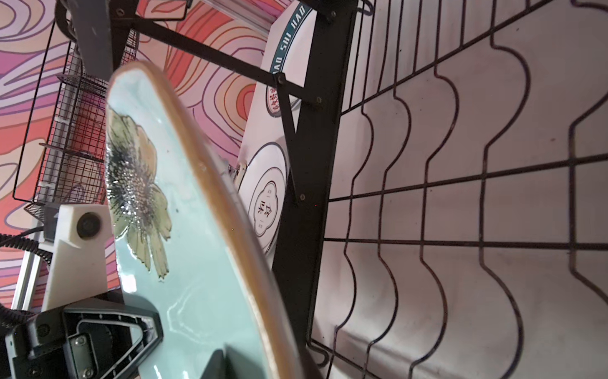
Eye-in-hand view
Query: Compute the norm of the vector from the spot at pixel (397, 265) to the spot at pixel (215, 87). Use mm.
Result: 635
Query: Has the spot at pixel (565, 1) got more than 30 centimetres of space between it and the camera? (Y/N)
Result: N
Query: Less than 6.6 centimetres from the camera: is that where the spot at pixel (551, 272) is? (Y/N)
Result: N
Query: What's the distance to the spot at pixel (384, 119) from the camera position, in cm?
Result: 25.7
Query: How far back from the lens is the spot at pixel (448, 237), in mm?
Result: 188
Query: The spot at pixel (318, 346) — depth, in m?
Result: 0.255
